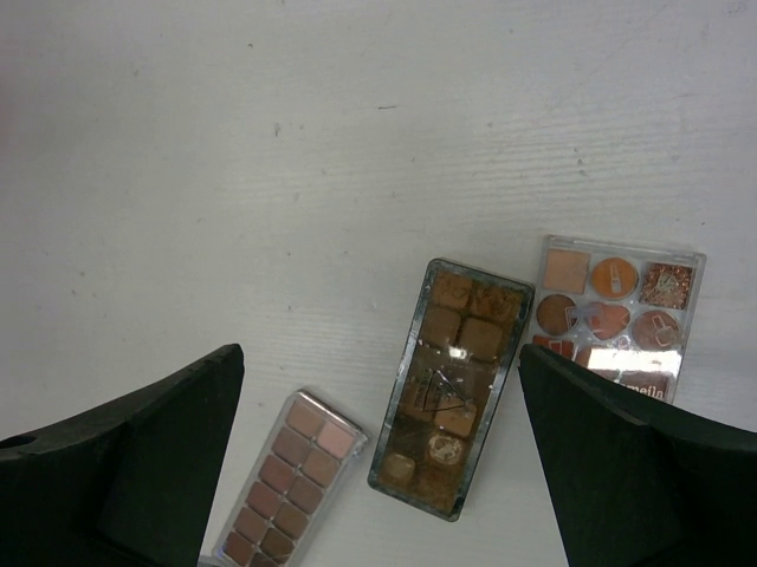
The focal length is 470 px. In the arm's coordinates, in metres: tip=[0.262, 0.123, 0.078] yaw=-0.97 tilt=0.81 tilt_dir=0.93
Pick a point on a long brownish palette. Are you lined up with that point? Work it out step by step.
Long brownish palette: pixel (471, 312)
Spot straight below the gripper: (435, 319)
Error right in the image ~ 0.018 m
Error up in the image ~ 0.005 m
Image right, in the arm's axes = (cos(yaw), sin(yaw)) = (cos(-0.97), sin(-0.97)) = (0.565, -0.825)
Image up, in the arm's axes = (-sin(yaw), cos(yaw)) = (0.825, 0.565)
Move = error right * image right + error up * image up = 0.018 * (0.565, -0.825) + 0.005 * (0.825, 0.565) = (0.014, -0.012) m
Target = tip + move = (0.262, 0.123) + (0.014, -0.012) = (0.276, 0.111) m
Length of the move = sqrt(0.014**2 + (-0.012)**2) = 0.018 m
Lined up (within 0.02 m)? 0.018 < 0.02, so yes
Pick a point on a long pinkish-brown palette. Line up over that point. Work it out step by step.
Long pinkish-brown palette: pixel (314, 442)
Spot straight below the gripper: (435, 319)
Error right in the image ~ -0.070 m
Error up in the image ~ -0.073 m
Image right, in the arm's axes = (cos(yaw), sin(yaw)) = (cos(-0.97), sin(-0.97)) = (0.565, -0.825)
Image up, in the arm's axes = (-sin(yaw), cos(yaw)) = (0.825, 0.565)
Move = error right * image right + error up * image up = -0.070 * (0.565, -0.825) + (-0.073) * (0.825, 0.565) = (-0.100, 0.017) m
Target = tip + move = (0.262, 0.123) + (-0.100, 0.017) = (0.162, 0.140) m
Length of the move = sqrt((-0.100)**2 + 0.017**2) = 0.101 m
Lined up before moving (within 0.02 m)? 0.101 >= 0.02, so no
